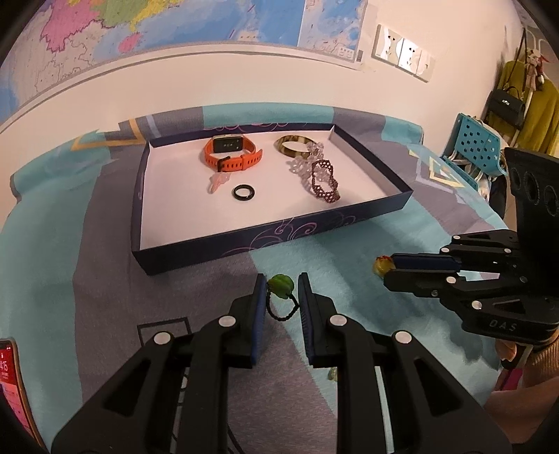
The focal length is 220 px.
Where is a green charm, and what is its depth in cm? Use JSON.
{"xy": [280, 284], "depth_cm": 12.2}
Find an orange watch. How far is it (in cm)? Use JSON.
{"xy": [231, 142], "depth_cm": 26.5}
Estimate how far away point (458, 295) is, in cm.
9.2
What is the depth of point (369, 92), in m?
0.394
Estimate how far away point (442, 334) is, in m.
0.136
